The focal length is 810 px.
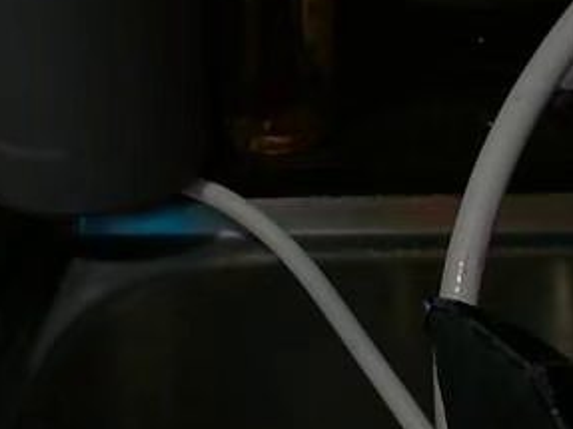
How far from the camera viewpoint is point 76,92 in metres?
0.317

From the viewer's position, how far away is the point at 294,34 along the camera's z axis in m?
0.375

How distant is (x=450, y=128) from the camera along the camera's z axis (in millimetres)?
426

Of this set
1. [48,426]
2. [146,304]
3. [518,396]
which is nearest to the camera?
[518,396]

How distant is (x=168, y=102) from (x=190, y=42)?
27mm

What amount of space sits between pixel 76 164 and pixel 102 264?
0.184 feet

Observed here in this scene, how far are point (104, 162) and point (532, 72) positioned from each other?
0.557 feet

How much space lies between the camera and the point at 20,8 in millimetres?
299

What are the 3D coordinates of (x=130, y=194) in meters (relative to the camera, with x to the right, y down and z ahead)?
(-0.068, -0.009, 0.347)

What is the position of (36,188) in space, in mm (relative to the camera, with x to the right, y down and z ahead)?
(-108, -12, 337)

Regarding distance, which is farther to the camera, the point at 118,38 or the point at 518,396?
the point at 118,38

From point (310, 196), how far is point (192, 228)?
0.189 feet

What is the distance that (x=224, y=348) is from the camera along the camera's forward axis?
0.379m

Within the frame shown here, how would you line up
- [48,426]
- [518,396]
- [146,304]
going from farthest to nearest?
1. [146,304]
2. [48,426]
3. [518,396]

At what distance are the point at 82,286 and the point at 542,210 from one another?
0.209 metres

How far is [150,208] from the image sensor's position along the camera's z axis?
0.372 meters

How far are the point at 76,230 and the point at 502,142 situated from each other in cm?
20.3

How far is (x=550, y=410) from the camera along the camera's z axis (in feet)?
0.284

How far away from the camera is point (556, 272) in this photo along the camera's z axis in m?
0.383

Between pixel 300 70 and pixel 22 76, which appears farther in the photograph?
pixel 300 70

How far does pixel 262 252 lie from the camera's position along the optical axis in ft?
1.236

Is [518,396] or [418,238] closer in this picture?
[518,396]

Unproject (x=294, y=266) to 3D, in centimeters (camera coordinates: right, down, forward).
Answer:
(0.2, 2.3, 36.5)
